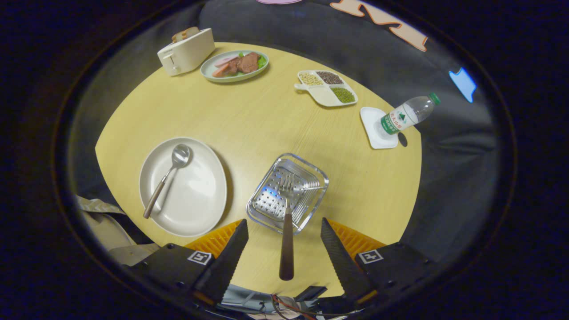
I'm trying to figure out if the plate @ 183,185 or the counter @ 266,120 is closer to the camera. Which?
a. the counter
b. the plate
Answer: b
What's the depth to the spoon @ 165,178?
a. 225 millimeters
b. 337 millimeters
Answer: a
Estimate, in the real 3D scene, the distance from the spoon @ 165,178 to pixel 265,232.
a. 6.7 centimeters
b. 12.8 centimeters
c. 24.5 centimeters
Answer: c
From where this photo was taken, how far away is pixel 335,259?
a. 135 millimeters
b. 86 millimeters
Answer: b
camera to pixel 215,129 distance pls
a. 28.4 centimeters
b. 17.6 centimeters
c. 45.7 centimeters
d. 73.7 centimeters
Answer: a
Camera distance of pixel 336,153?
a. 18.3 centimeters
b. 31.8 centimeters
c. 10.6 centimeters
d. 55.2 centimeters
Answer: b
